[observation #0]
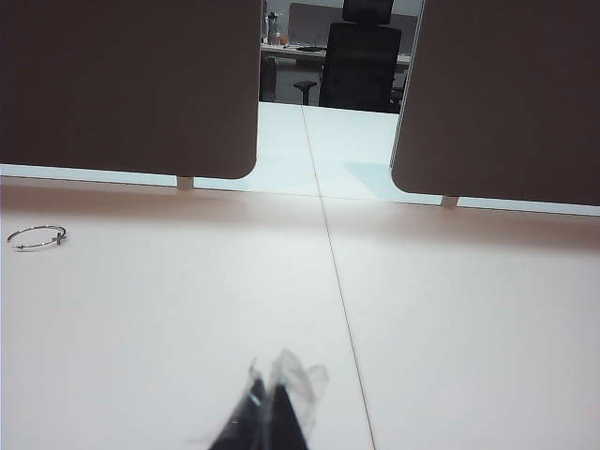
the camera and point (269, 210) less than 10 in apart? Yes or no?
No.

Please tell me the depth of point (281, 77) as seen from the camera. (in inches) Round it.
From the lens, point (281, 77) is about 134 in away.

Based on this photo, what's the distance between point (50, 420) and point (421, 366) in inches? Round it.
The distance of point (50, 420) from point (421, 366) is about 10 in.

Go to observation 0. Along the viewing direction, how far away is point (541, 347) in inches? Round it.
Relative to the camera, point (541, 347) sits at a depth of 15 in.

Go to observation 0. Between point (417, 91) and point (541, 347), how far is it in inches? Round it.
Measured point to point, point (541, 347) and point (417, 91) are 14 in apart.

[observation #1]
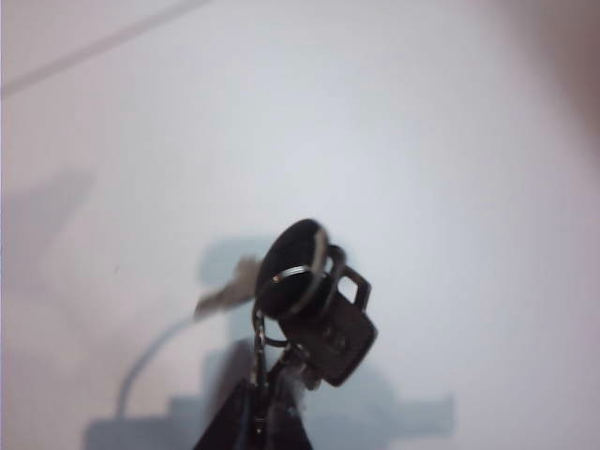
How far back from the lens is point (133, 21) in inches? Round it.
Point (133, 21) sits 10 in from the camera.

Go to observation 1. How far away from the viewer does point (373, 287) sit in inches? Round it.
Point (373, 287) appears at a camera distance of 10 in.

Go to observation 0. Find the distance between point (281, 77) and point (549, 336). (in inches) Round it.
The distance of point (281, 77) from point (549, 336) is about 130 in.

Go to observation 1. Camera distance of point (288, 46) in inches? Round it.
Seen from the camera, point (288, 46) lies at a depth of 10 in.

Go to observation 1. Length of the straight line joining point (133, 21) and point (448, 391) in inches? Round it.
Point (133, 21) and point (448, 391) sit about 11 in from each other.

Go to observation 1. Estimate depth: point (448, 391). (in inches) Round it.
Point (448, 391) lies at roughly 9 in from the camera.

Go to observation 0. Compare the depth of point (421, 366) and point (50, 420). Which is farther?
Comparing how far point (421, 366) and point (50, 420) are from the camera, the farther is point (421, 366).

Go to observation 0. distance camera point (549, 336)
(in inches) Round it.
The z-distance from the camera to point (549, 336) is 15 in.

